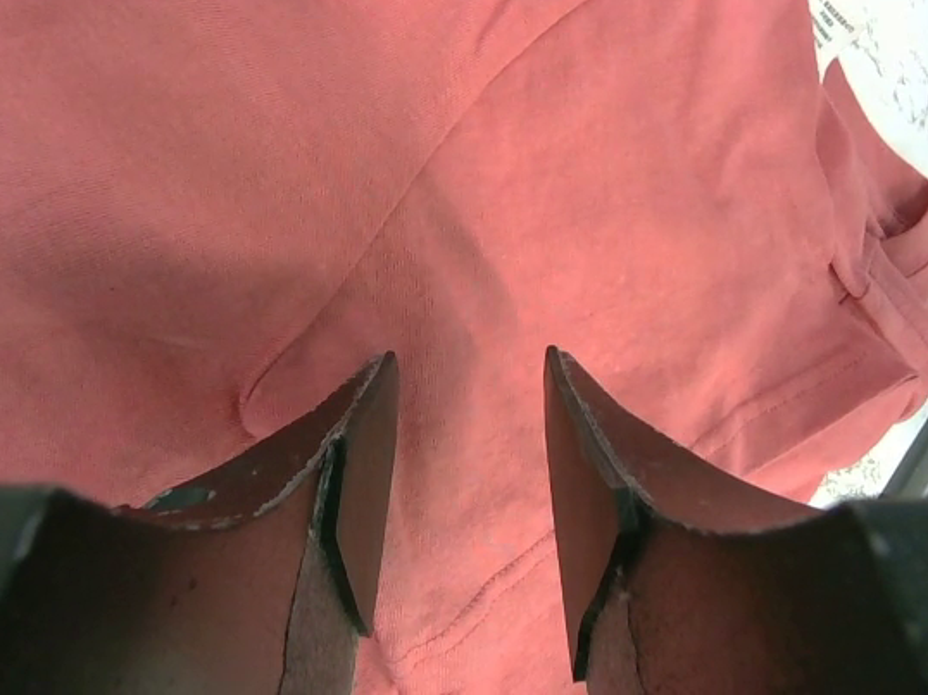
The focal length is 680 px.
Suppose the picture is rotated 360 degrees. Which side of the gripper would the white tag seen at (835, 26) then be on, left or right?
Right
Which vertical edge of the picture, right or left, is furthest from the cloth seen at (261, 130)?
Right
